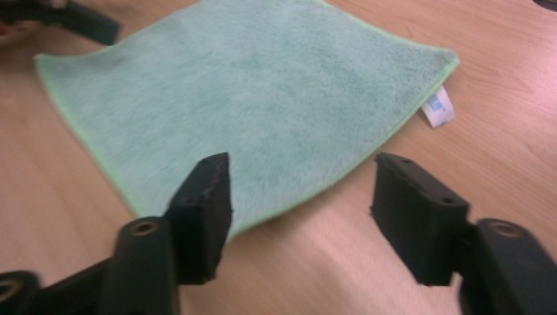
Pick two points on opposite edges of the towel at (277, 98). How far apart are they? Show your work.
Actual span ≈ 28.5 cm
Edge pixels: (96, 159), (434, 47)
Span in the image = √((434 − 96)² + (159 − 47)²) = 356 px
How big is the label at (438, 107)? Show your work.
Actual span ≈ 2.5 cm
Edge pixels: (431, 95), (447, 123)
Span in the image = √((447 − 431)² + (123 − 95)²) = 32 px
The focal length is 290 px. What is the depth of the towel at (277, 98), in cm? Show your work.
Depth = focal length × actual span ÷ span in the image = 290 × 28.5 ÷ 356 = 23.2 cm
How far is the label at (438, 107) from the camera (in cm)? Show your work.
Depth = focal length × actual span ÷ span in the image = 290 × 2.5 ÷ 32 = 22.7 cm
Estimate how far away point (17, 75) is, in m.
0.261
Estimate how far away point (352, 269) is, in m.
0.159
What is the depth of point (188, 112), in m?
0.224
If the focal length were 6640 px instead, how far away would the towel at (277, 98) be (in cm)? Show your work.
Depth = focal length × actual span ÷ span in the image = 6640 × 28.5 ÷ 356 = 531.6 cm
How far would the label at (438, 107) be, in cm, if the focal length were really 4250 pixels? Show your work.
Depth = focal length × actual span ÷ span in the image = 4250 × 2.5 ÷ 32 = 332.0 cm
